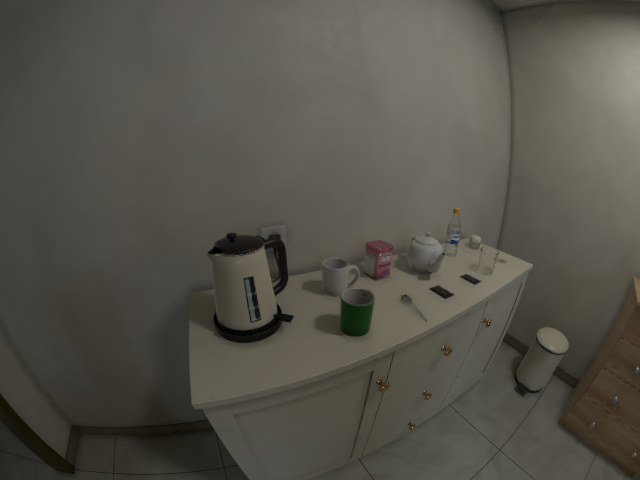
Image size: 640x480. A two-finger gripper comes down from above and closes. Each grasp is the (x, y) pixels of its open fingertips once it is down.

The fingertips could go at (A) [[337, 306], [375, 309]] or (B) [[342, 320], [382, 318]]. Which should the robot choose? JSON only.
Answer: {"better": "A", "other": "slips"}

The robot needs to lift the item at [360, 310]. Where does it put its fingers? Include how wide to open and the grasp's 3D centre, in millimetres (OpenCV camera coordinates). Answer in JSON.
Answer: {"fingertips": [[338, 305], [375, 308]], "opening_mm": 90, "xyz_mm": [87, 158, 576]}

